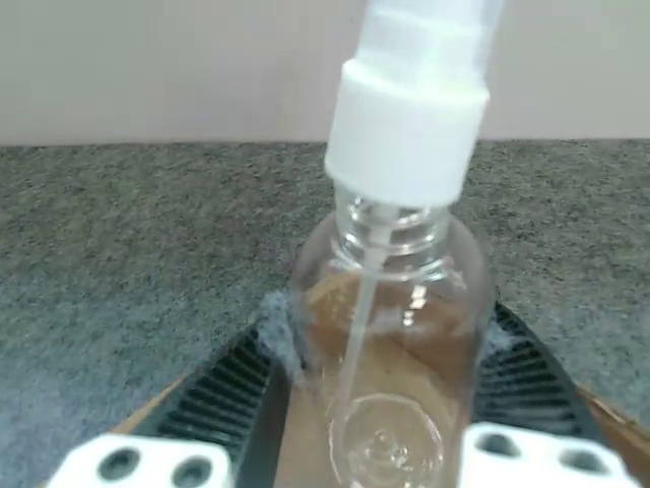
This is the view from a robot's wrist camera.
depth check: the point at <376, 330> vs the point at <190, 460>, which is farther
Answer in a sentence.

I think the point at <376, 330>.

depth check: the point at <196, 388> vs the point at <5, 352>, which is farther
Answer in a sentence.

I think the point at <5, 352>.

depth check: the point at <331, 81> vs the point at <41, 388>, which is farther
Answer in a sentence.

I think the point at <331, 81>.

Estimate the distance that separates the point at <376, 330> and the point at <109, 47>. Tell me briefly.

Close to 0.246m.

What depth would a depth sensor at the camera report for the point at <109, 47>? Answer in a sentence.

I'd estimate 0.267m.

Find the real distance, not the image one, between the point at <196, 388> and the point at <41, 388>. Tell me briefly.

Roughly 0.129m in a straight line.

